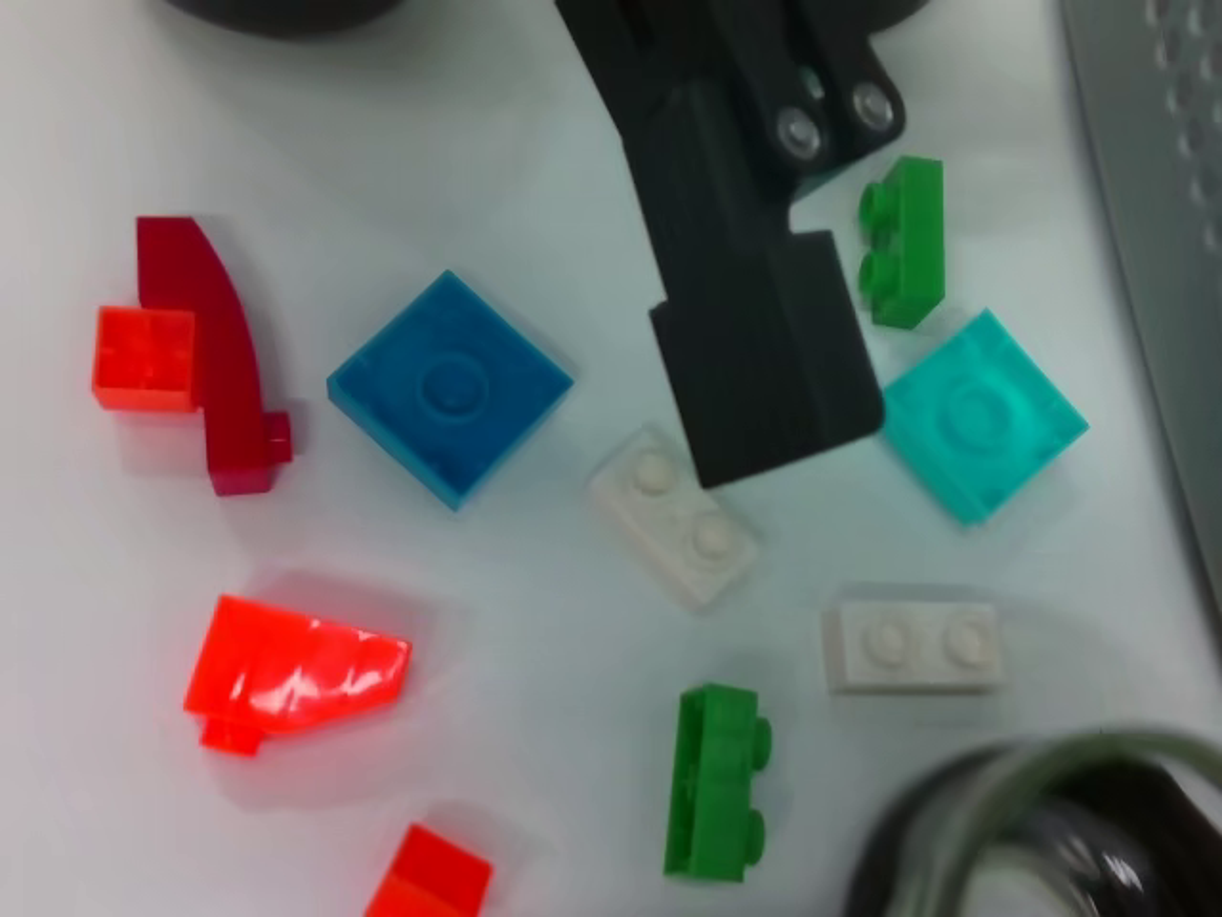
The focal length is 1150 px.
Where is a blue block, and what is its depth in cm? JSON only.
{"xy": [447, 390], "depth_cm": 20.8}
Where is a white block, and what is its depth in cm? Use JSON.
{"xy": [646, 488], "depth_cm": 22.2}
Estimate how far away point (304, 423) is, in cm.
21.3
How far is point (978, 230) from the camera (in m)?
0.26
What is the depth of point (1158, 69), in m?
0.23
